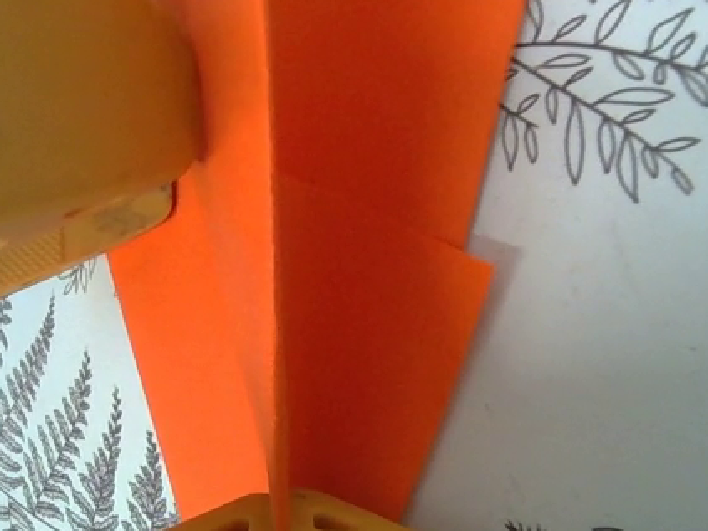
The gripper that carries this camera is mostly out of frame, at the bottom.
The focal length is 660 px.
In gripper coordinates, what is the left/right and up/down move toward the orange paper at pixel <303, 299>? 0.1in right, 1.2in up.
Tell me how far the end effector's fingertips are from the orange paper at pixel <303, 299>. 1.3in.
